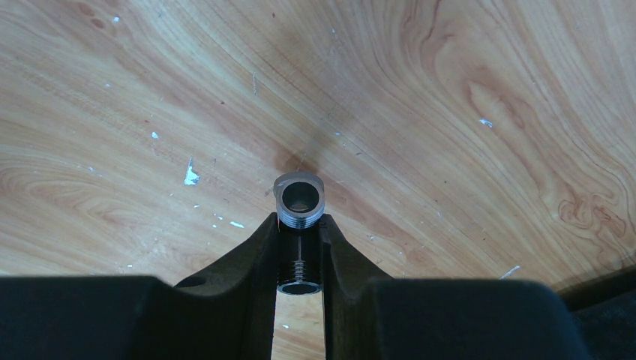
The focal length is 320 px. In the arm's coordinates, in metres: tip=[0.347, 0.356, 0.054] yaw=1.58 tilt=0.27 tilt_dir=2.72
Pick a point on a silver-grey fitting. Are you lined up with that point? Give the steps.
Silver-grey fitting: pixel (298, 187)
Spot straight below the gripper: (302, 220)
Offset right in the picture ≈ 0.000 m
Offset up in the picture ≈ 0.015 m
Picture right, in the arm's axes = (cos(yaw), sin(yaw)) = (cos(1.58), sin(1.58)) = (-0.009, 1.000)
Picture up, in the arm's axes = (-sin(yaw), cos(yaw)) = (-1.000, -0.009)
Move = offset right × picture right + offset up × picture up = 0.000 × (-0.009, 1.000) + 0.015 × (-1.000, -0.009) = (-0.015, 0.000) m
Target = tip + move = (0.347, 0.356) + (-0.015, 0.000) = (0.332, 0.356) m
Distance to move = √((-0.015)² + 0.000²) = 0.015 m
Lined up (within 0.02 m)? 0.015 < 0.02, so yes
